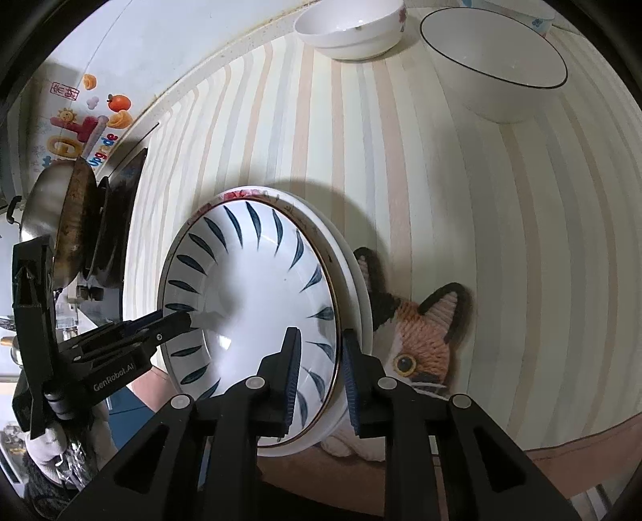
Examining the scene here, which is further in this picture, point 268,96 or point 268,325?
point 268,96

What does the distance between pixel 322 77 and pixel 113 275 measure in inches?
19.45

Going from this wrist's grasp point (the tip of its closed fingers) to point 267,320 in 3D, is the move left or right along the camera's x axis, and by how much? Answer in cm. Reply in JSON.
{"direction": "left", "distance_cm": 3.9}

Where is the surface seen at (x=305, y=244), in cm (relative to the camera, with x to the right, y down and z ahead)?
(-0.9, -1.7, 13.9)

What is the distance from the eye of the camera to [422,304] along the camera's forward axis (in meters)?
0.144

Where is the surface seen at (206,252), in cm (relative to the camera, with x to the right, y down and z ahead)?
(-9.3, -1.9, 18.7)

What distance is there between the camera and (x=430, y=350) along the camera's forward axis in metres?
0.140

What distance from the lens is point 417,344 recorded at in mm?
144

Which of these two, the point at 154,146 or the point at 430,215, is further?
the point at 154,146

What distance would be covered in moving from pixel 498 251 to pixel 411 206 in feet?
0.212

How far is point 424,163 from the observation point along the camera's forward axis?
14.9 cm

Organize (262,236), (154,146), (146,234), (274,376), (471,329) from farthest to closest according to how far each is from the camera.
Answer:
(154,146) > (146,234) > (262,236) > (471,329) > (274,376)

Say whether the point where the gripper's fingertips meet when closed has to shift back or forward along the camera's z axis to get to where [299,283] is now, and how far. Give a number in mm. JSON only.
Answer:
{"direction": "forward", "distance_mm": 31}

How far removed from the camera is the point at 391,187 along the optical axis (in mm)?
158

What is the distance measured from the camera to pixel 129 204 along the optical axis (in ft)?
1.187

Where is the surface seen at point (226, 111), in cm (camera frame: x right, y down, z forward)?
(-12.1, -21.1, 25.0)

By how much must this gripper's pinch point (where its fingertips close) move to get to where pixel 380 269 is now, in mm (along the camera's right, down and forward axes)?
(38, -40, 29)

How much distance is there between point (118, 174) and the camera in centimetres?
43.1

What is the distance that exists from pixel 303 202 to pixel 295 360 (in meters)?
0.088

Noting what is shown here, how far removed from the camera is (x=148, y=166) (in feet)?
1.131

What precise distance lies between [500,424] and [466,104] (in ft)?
0.773

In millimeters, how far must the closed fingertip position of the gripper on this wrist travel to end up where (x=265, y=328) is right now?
62

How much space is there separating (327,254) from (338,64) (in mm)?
215

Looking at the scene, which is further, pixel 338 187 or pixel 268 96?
pixel 268 96

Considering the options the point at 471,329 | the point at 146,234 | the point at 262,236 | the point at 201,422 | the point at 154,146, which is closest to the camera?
the point at 201,422

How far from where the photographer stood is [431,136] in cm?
14.7

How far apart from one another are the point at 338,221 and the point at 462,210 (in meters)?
0.086
